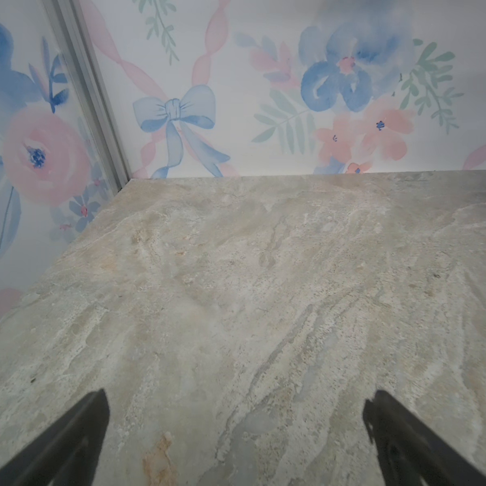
in-plane offset from the gripper's centerline to the pink bloom at (45, 152) (centimeters; count right and down as positive): -26, -3
viewer distance to the pink bloom at (45, 152) (centimeters): 37
